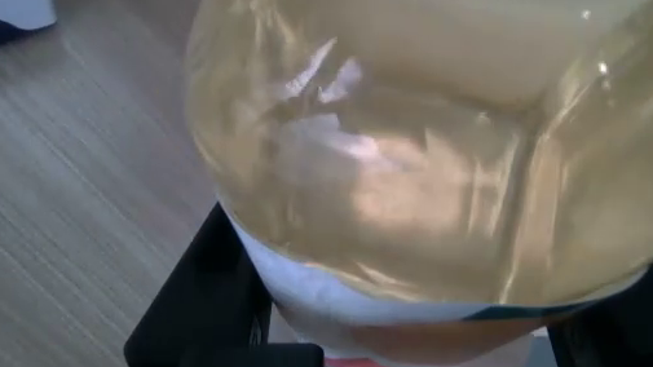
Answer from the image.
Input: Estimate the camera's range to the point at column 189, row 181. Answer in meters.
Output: 0.374 meters or so.
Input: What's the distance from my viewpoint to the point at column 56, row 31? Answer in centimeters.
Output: 36.8 centimeters or so.
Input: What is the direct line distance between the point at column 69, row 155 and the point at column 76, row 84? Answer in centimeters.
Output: I get 6.4 centimeters.
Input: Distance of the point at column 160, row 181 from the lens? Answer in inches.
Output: About 14.3 inches.
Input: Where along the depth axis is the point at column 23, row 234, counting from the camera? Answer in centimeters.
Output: The point at column 23, row 234 sits about 31.3 centimeters away.
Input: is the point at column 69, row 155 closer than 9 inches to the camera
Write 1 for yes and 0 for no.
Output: 0
